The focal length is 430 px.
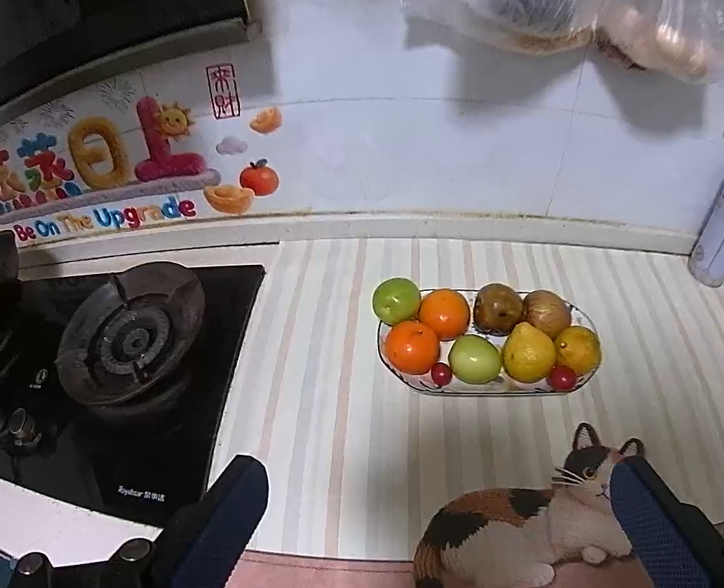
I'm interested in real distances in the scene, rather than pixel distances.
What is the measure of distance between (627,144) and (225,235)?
2.120 feet

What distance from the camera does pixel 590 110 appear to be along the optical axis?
0.492 m

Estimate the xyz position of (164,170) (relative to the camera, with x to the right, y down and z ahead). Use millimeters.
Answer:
(-323, -200, 624)

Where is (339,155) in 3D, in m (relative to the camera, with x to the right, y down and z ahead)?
(-0.036, -0.198, 0.598)

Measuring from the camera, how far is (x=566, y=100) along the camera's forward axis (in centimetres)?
49.0

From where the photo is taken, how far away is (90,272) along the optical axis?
70.9 centimetres

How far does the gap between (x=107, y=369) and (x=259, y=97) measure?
41.7 cm

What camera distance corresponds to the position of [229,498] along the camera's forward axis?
0.307 feet

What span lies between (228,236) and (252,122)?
0.207 meters

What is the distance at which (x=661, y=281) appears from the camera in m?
0.584

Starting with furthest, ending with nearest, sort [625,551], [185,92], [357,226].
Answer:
[357,226] → [185,92] → [625,551]

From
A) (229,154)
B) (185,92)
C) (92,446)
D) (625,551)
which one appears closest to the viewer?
(625,551)

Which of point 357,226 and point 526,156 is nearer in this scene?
point 526,156

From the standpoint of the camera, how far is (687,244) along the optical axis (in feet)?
2.007

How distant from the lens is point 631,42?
35.3 centimetres

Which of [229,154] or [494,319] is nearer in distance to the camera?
[494,319]

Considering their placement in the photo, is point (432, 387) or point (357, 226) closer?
point (432, 387)

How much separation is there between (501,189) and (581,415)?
1.150 feet

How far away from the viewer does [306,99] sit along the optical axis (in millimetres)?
535

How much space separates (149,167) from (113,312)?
0.233m

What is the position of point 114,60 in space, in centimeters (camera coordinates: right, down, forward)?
(-30.7, -28.0, 39.6)

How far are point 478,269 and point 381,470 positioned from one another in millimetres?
336

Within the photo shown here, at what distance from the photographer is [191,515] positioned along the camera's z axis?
0.085 meters
